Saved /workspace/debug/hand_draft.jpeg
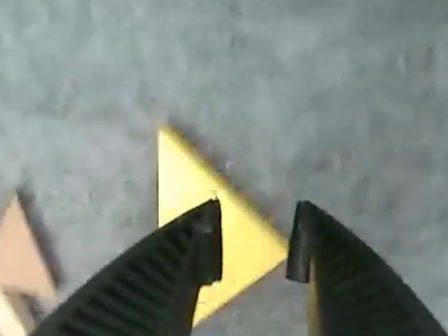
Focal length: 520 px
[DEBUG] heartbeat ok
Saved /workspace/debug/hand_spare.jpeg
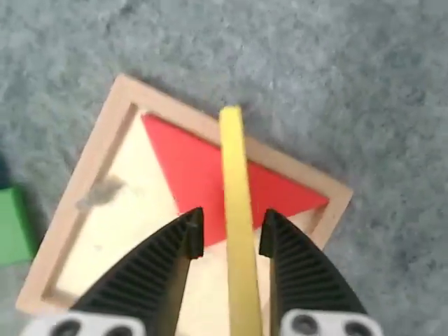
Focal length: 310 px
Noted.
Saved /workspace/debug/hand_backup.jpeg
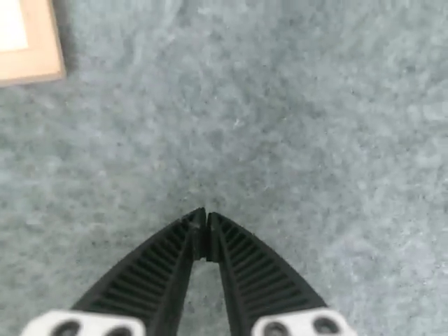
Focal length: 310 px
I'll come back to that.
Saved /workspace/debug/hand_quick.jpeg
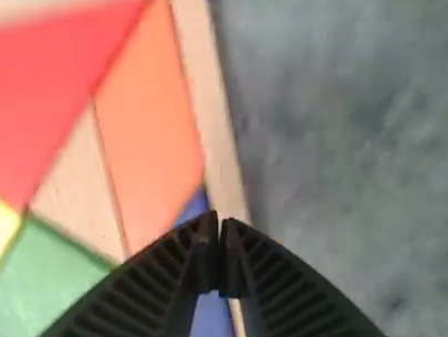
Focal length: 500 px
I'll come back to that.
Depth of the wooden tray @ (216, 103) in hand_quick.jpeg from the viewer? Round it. 5 inches
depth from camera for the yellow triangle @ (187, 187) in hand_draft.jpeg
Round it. 7 inches
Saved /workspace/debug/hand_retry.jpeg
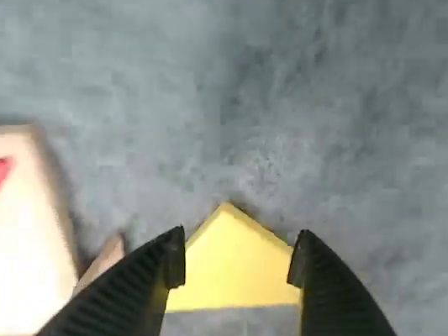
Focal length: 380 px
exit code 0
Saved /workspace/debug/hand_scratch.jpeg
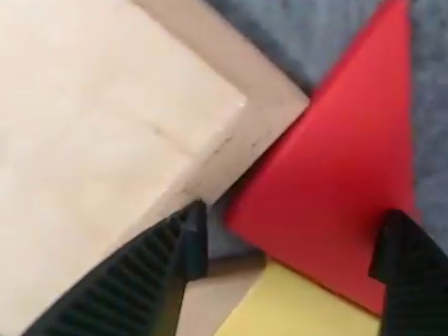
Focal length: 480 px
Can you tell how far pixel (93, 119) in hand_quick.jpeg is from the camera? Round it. 6 inches
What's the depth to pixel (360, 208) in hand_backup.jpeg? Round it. 6 inches
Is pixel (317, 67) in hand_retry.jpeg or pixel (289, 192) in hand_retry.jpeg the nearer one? pixel (317, 67) in hand_retry.jpeg
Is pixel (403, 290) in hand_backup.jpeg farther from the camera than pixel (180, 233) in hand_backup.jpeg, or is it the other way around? pixel (403, 290) in hand_backup.jpeg
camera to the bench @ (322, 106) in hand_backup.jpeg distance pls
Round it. 6 inches
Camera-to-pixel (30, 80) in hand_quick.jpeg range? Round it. 5 inches
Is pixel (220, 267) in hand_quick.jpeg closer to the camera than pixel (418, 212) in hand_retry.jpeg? yes
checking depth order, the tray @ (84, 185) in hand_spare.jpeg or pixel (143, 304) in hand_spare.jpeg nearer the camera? pixel (143, 304) in hand_spare.jpeg
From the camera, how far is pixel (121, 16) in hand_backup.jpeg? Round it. 5 inches
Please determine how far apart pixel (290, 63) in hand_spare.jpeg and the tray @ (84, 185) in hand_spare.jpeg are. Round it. 4 inches
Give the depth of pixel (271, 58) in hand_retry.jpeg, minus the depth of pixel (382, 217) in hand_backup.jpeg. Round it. -1 inch
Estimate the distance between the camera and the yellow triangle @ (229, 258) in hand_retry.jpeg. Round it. 6 inches
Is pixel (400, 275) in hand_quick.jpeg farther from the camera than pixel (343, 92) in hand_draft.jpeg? no
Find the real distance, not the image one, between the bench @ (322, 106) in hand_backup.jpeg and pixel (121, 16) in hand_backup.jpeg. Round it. 4 inches
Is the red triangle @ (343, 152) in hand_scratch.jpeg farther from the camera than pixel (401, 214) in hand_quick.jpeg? no
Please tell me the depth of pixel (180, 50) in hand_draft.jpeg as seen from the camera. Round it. 7 inches
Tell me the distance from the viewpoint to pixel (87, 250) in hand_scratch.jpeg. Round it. 5 inches
